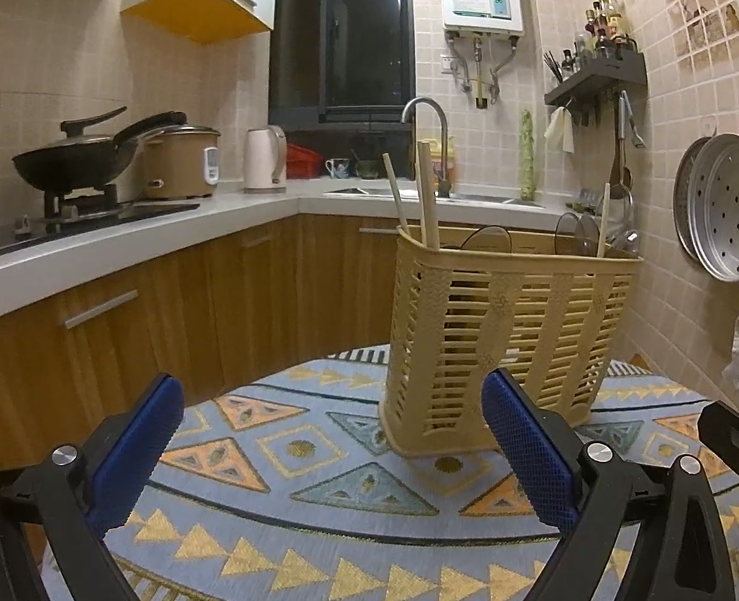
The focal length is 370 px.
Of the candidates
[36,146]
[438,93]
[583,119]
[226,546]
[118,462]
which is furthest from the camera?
[438,93]

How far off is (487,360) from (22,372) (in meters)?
0.47

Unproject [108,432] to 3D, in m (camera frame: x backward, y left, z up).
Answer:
(-0.071, 0.062, -0.034)

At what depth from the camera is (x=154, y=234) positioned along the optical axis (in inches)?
19.62

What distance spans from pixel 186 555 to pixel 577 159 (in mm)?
1573

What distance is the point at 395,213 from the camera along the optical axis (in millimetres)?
1030

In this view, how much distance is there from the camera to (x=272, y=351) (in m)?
1.04

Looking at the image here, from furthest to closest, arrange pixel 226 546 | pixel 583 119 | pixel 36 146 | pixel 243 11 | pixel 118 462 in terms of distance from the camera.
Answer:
pixel 583 119
pixel 243 11
pixel 36 146
pixel 226 546
pixel 118 462

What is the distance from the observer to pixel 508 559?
6.38 inches

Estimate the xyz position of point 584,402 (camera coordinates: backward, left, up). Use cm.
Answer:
(-27.0, -18.2, -8.9)

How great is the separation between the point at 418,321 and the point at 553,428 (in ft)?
0.43

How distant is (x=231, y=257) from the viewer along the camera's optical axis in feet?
2.51

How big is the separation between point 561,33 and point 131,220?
1.61m

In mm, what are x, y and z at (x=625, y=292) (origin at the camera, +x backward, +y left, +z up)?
(-234, -193, 1)

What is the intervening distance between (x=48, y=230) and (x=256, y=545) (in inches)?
21.07

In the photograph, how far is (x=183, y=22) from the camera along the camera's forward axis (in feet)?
3.17

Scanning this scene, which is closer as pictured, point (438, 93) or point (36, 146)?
point (36, 146)

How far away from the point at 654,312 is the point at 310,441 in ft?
3.11

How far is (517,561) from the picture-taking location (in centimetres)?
15.9

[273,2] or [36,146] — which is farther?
[273,2]

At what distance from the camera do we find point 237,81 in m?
1.28

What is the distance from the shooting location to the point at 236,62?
4.113ft

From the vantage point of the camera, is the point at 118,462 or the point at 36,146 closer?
the point at 118,462
